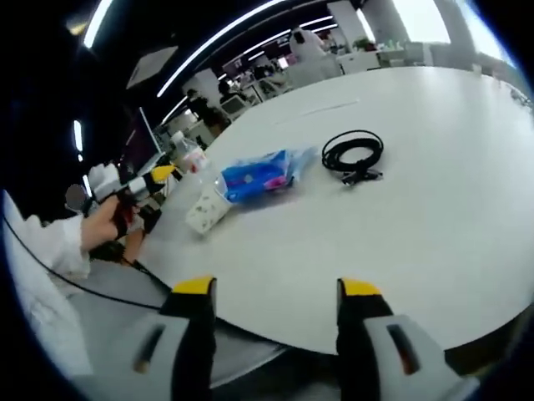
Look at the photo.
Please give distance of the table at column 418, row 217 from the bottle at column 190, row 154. Approximately 45.8 cm.
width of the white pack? I'd put it at 5.3 cm.
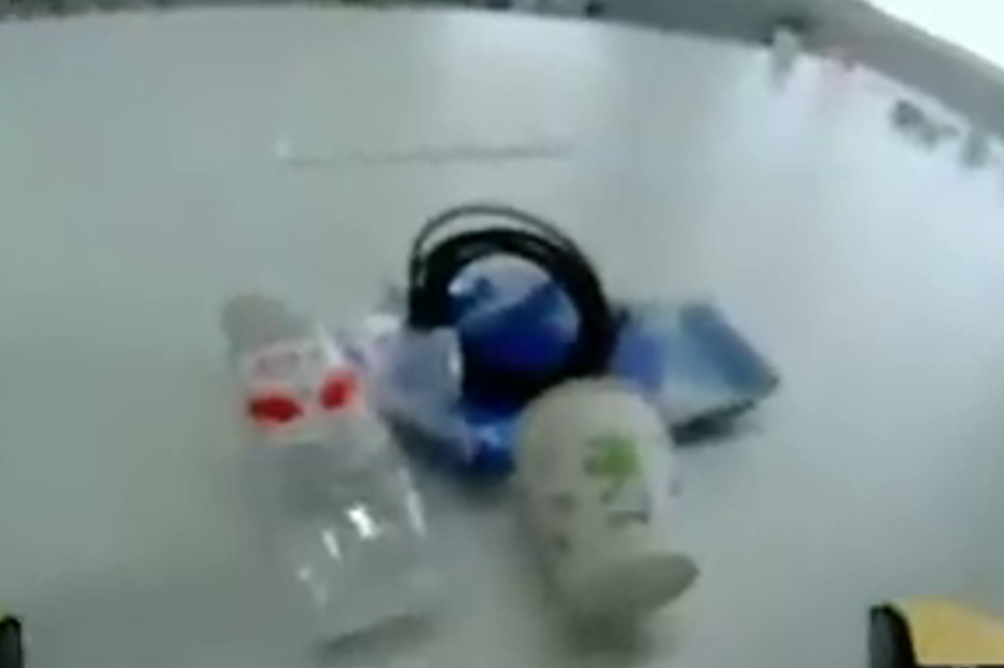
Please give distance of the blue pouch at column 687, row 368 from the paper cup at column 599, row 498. Approximately 18.4 cm.
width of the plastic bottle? I'd put it at 5.4 cm.
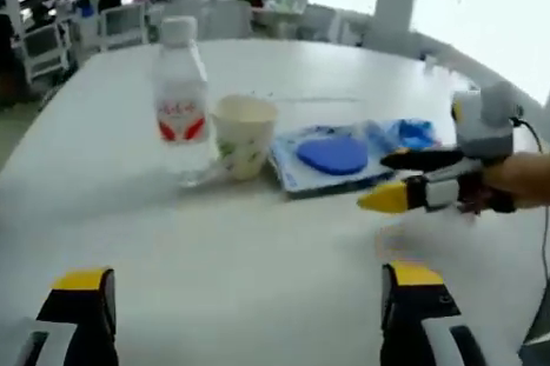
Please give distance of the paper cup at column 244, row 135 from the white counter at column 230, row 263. Approximately 12.2 cm.
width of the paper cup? I'd put it at 5.6 cm.
